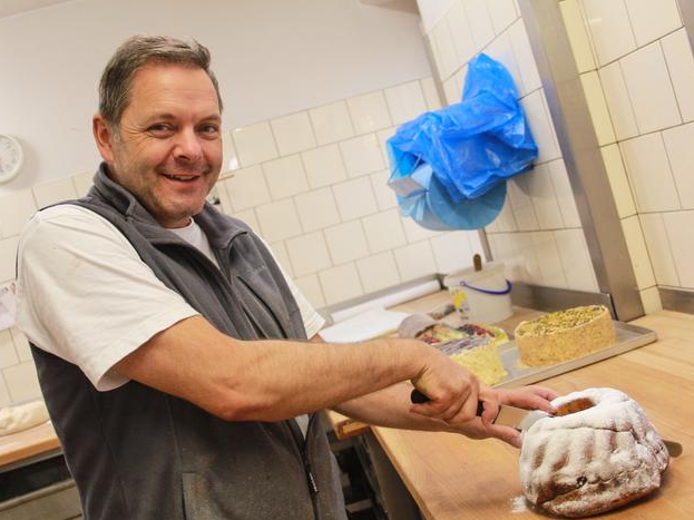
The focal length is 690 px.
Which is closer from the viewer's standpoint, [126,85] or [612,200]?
[126,85]

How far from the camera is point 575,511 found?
1.00 metres

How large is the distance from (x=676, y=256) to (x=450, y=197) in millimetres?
737

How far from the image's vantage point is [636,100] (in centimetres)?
178

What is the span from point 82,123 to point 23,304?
8.88 feet

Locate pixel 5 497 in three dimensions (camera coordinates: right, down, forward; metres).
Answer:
(-1.38, 0.96, 2.77)

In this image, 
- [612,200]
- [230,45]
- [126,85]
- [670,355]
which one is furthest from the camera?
[230,45]

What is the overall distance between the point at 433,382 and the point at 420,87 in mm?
2853

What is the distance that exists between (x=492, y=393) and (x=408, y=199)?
1267 millimetres

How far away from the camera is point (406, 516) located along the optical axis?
2.12m

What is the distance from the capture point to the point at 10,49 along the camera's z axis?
350 cm

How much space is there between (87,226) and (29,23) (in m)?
2.97

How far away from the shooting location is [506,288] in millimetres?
2558

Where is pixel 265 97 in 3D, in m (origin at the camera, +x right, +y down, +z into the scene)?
(-0.43, -0.86, 3.62)

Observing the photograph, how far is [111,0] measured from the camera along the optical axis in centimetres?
355

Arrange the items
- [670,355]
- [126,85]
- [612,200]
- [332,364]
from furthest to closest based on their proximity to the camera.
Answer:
[612,200] → [670,355] → [126,85] → [332,364]

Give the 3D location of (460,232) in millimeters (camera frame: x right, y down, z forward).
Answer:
(594, -146, 3609)

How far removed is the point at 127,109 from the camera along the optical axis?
122 cm

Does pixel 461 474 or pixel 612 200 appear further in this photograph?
pixel 612 200

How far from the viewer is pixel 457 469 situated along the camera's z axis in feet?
4.25

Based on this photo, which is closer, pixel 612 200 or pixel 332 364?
pixel 332 364

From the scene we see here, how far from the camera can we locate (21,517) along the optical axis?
275 cm

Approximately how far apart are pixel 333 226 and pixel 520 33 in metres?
1.79
